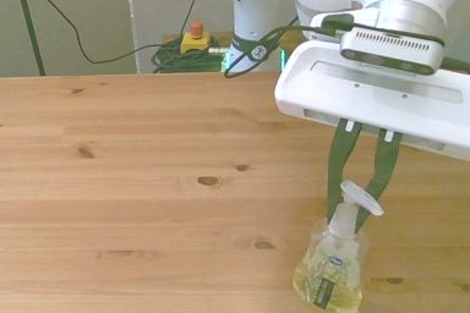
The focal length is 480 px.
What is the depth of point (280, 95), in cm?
49.6
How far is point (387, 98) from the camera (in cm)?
46.2
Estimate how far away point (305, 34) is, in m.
0.602
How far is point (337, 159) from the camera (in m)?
0.458
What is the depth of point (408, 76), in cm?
46.6
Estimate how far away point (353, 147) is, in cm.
45.8
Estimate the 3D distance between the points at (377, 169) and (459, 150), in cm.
7.6
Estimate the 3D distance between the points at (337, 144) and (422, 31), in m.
0.136
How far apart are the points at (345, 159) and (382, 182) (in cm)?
3.8
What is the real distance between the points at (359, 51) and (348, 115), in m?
0.070
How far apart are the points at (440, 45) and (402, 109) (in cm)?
7.8
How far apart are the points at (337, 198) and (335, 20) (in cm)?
18.5
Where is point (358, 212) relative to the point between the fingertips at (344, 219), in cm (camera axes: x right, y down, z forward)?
0.8, -0.9, -1.1
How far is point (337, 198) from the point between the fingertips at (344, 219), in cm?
2.1
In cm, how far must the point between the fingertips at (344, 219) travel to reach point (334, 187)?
3.0
